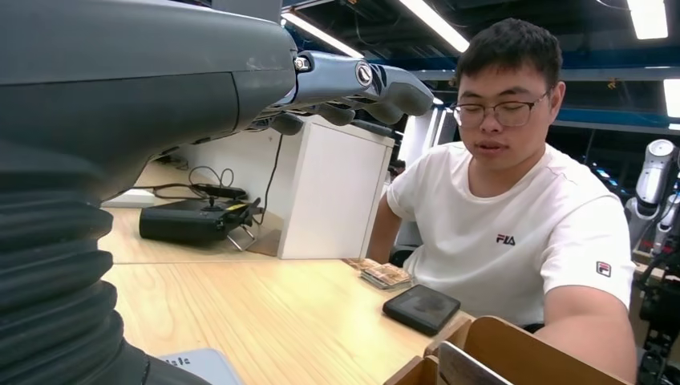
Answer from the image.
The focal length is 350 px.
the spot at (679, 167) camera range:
1.53 m
